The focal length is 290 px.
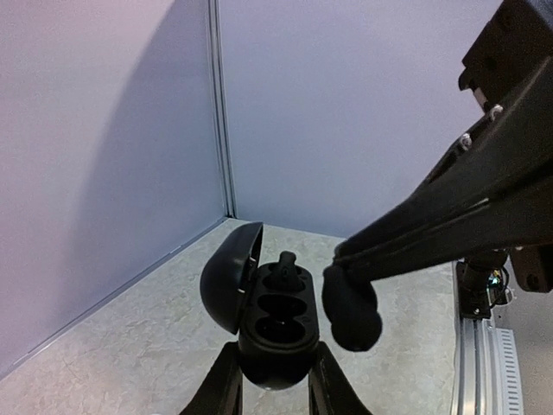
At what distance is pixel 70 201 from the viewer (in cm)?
52.0

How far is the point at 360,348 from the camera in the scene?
64mm

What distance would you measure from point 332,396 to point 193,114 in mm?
864

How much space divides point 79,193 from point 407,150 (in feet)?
2.60

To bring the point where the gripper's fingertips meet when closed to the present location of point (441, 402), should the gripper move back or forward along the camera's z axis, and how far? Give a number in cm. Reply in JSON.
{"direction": "forward", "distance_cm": 22.7}

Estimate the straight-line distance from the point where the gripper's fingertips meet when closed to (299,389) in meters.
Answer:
0.37

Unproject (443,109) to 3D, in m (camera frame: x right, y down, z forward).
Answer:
(0.422, -0.235, 0.625)

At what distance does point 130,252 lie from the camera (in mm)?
681

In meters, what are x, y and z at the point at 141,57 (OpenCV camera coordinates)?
(-0.329, -0.363, 0.619)

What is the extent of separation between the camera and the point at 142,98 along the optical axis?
65.1 cm

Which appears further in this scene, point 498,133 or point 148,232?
point 148,232

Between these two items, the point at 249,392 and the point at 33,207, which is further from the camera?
the point at 33,207

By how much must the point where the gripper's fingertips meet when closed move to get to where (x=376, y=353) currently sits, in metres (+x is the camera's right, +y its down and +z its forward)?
(0.173, 0.200, 0.342)

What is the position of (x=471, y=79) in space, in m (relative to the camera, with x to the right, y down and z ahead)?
(0.083, -0.052, 0.097)

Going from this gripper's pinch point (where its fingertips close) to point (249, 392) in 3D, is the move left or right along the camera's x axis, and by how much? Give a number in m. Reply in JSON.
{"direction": "left", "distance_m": 0.038}

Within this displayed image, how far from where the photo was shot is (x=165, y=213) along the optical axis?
30.74 inches

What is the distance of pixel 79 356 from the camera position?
1.399ft

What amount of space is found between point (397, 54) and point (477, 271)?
1.781ft

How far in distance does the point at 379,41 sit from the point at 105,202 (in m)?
0.77

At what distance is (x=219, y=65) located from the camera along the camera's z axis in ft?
2.82

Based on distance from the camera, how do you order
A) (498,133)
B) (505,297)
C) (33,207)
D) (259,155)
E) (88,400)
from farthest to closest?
(259,155)
(505,297)
(33,207)
(88,400)
(498,133)

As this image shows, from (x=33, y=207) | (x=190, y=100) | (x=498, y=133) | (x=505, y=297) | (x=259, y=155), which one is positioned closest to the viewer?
(x=498, y=133)

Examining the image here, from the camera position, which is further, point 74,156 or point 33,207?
point 74,156

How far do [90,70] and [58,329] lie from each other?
22.51 inches

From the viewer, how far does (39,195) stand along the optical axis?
0.45 metres

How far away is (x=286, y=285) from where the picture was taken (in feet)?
0.31

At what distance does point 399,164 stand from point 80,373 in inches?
34.03
